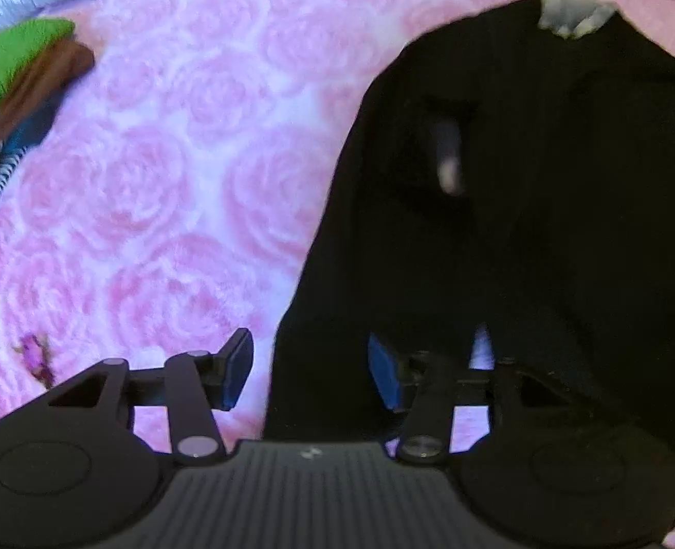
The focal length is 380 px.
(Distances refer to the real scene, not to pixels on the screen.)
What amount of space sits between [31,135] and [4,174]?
0.052m

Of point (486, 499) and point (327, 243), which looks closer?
point (486, 499)

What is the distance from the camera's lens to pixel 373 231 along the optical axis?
0.751 feet

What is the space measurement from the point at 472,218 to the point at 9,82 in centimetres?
46.4

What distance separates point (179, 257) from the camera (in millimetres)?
252

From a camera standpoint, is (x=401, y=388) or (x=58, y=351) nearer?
(x=401, y=388)

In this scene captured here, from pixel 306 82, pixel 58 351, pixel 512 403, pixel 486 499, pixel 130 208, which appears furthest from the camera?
pixel 306 82

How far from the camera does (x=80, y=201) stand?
274mm

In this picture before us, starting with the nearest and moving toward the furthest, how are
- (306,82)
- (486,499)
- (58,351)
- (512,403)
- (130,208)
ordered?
(486,499)
(512,403)
(58,351)
(130,208)
(306,82)

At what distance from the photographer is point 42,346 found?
22.5 cm

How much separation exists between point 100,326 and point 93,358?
0.024 m

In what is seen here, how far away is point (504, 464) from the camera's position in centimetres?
5.7

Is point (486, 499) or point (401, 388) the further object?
point (401, 388)

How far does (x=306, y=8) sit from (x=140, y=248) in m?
0.328

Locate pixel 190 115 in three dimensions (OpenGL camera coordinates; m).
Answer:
(-0.133, 0.145, -0.313)

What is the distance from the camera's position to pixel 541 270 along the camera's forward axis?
0.694ft

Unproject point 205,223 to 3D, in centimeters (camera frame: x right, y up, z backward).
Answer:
(-9.4, 3.6, -26.3)

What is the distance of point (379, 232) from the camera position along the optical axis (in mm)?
229

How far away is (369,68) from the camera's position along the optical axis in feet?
1.049

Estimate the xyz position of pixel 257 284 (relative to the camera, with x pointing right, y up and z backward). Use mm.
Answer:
(-51, -7, -243)

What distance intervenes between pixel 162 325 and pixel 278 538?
216 mm

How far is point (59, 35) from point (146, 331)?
0.418 m

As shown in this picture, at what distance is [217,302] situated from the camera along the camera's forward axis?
0.238m
